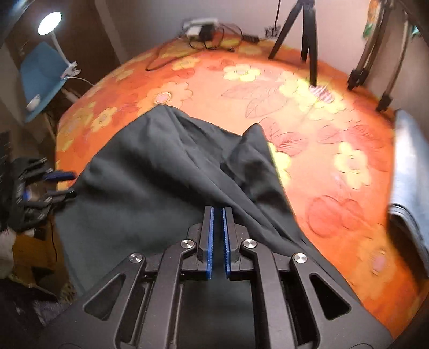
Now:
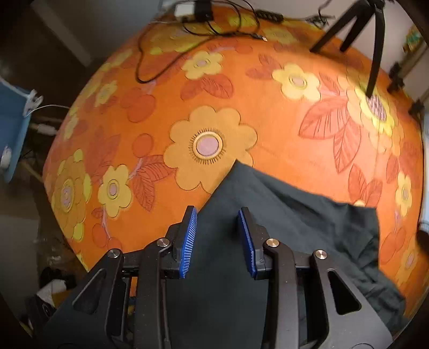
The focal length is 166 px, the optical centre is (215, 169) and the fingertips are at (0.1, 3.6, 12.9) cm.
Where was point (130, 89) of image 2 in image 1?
[139, 73]
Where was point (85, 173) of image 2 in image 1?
[91, 112]
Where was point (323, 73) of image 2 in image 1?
[268, 69]
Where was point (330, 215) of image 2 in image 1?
[219, 140]
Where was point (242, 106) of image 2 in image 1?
[192, 82]
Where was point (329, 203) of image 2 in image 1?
[219, 130]
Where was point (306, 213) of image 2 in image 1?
[195, 132]
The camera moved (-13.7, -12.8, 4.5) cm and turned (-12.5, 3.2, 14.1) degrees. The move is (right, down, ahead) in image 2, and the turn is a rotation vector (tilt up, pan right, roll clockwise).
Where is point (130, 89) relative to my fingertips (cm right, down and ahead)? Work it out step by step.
Match in image 1: (139, 73)
Lens distortion: too large to triangulate
Estimated depth ≈ 24.1 cm
Right of the camera ≈ -14.9 cm
Down from the camera ≈ -14.2 cm
From the fingertips = (right, down, depth) − fingertips = (-14.9, -14.2, 24.1) − (0.1, 3.6, 12.9) = (-15.0, -17.8, 11.2) cm
Between the fingers? no
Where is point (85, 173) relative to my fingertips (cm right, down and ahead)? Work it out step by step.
Match in image 1: (91, 112)
Lens distortion: too large to triangulate
Estimated depth ≈ 21.7 cm
Right of the camera ≈ -22.0 cm
Down from the camera ≈ 0.6 cm
From the fingertips = (right, down, depth) − fingertips = (-22.0, 0.6, 21.7) − (0.1, 3.6, 12.9) = (-22.1, -3.0, 8.8) cm
Between the fingers? no
